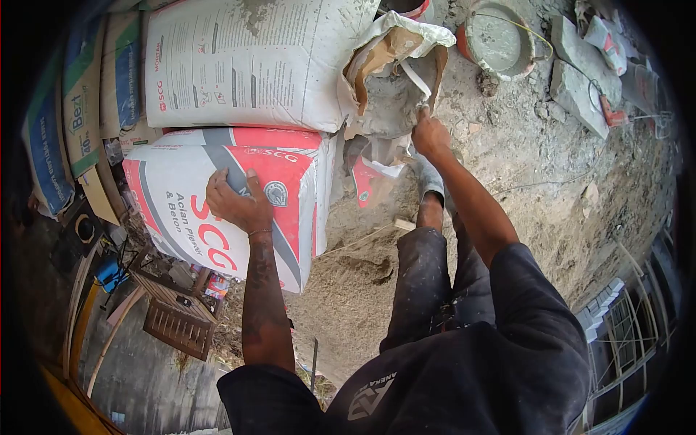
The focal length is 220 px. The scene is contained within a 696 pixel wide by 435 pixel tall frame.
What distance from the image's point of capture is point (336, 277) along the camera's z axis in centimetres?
115.6

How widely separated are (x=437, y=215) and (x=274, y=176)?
1.756 feet

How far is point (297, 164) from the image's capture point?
1.253ft

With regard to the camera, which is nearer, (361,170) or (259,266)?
(259,266)

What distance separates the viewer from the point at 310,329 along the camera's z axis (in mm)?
1446

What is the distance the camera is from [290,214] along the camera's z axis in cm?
38.5

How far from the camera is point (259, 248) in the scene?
339 millimetres

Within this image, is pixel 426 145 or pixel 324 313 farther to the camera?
pixel 324 313

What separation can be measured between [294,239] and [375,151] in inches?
14.50

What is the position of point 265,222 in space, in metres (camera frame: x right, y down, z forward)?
(-0.142, -0.003, 0.356)

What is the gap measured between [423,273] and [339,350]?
0.994m

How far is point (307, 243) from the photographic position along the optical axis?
1.535 ft

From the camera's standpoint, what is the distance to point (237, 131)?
17.53 inches

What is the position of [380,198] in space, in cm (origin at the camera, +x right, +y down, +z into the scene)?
(11.6, -10.0, 86.1)

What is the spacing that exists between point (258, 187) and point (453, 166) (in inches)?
12.99

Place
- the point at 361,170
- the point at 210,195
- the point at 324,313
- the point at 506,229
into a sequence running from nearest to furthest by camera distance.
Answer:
the point at 506,229, the point at 210,195, the point at 361,170, the point at 324,313

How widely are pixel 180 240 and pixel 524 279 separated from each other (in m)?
0.686

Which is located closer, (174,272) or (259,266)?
(259,266)

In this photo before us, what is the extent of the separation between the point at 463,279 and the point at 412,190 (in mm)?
515

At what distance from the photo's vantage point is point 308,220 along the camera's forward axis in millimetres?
428

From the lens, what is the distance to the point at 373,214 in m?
1.045

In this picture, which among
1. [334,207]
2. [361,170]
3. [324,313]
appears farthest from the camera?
[324,313]

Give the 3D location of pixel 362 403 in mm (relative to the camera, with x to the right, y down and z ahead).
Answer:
(13, 196, 186)
